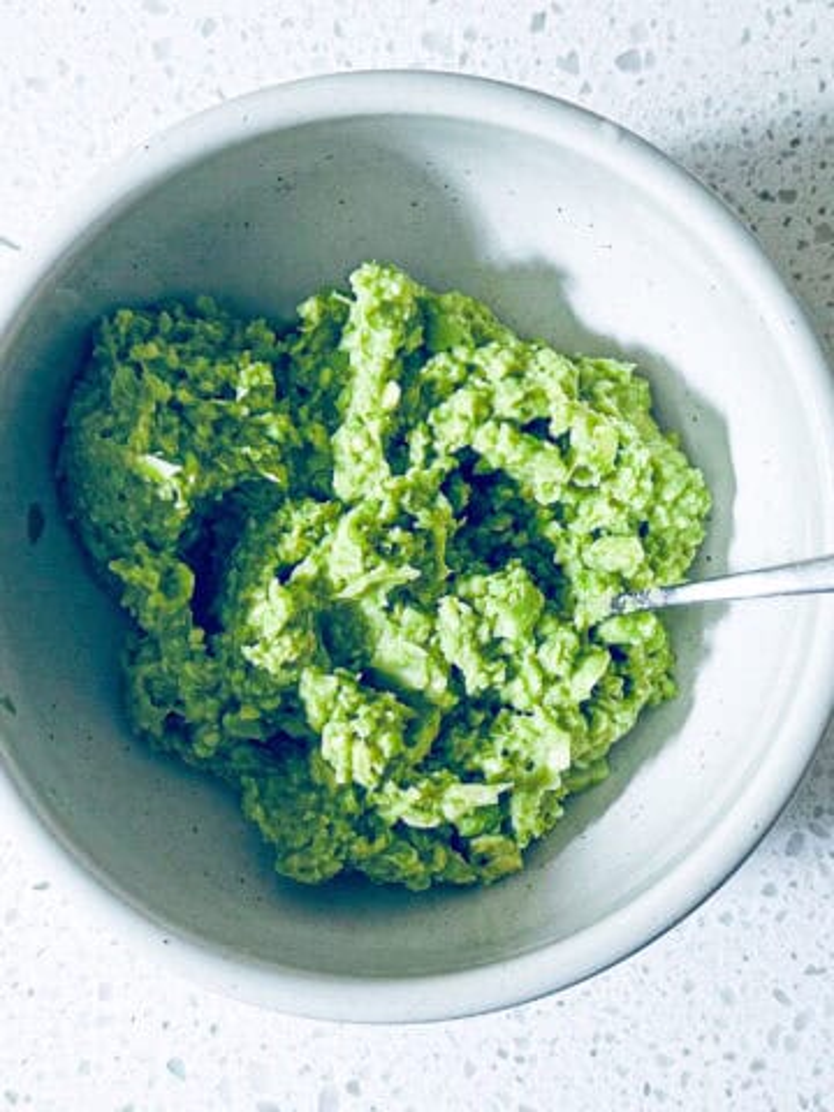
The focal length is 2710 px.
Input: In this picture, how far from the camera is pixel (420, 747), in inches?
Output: 18.5 inches.
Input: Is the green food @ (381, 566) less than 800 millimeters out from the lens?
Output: Yes.
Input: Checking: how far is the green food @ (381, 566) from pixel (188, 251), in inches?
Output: 2.6 inches.
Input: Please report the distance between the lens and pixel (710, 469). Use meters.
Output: 0.488 meters.
